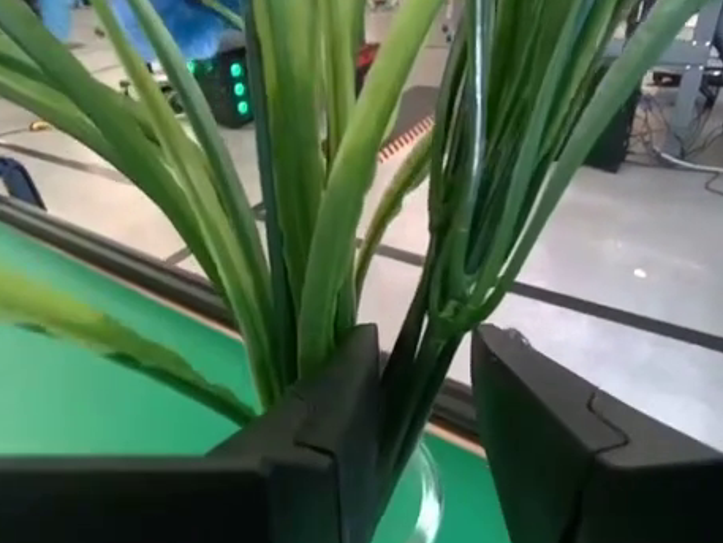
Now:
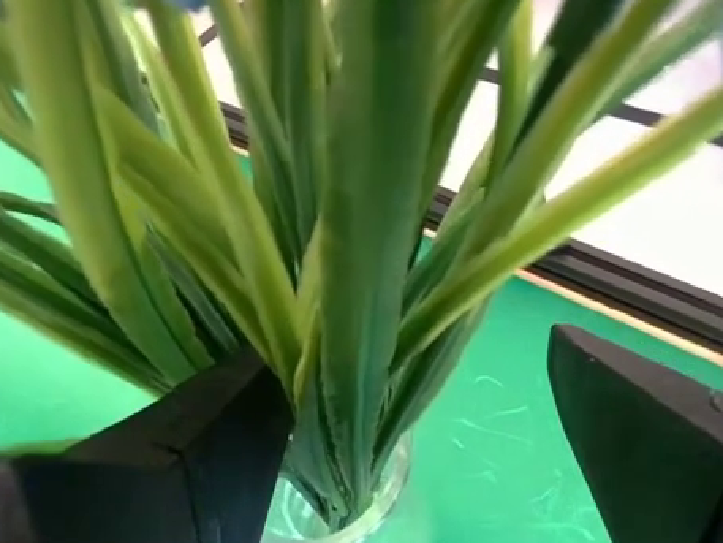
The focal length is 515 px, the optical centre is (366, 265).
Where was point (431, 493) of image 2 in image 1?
out of view
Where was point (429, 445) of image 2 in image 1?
out of view
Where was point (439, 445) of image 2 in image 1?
out of view
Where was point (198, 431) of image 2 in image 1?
on the gripper
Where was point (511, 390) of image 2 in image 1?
out of view
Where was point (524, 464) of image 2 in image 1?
out of view
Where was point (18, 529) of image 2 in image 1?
on the gripper
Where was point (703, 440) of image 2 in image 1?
on the gripper
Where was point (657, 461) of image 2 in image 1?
on the gripper
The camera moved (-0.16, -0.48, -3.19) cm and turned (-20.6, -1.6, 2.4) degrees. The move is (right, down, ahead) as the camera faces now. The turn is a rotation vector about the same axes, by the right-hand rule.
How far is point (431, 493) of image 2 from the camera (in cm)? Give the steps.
In image 1: out of view, so can't triangulate
Depth ≈ 23.8 cm
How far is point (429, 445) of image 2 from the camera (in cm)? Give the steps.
In image 1: out of view, so can't triangulate
Depth ≈ 25.1 cm
